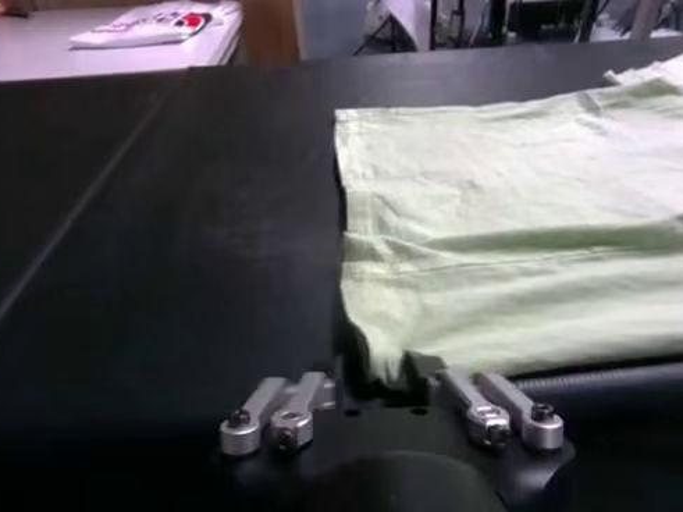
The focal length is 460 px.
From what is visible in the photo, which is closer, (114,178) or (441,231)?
(441,231)

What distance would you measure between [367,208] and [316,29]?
4.469m

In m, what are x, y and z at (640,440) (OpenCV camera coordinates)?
(0.153, 0.094, 0.225)

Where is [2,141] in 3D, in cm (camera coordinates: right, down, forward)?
(-36.5, -12.3, 50.1)

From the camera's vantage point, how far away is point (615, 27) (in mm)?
2716

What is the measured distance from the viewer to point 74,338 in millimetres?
263

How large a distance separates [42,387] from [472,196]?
293mm

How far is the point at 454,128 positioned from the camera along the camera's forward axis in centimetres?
43.7

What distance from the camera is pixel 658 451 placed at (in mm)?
207

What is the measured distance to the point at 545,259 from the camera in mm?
287

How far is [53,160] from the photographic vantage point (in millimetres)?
456

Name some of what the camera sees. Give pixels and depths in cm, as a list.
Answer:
- T-shirt (566, 209): 31.2 cm

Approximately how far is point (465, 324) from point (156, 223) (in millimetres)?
242

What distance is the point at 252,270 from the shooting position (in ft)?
0.993

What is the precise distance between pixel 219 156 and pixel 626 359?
0.370m

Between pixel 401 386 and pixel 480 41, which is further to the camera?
pixel 480 41

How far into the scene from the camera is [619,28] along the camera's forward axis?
8.809 feet

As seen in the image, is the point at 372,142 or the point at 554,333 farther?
the point at 372,142
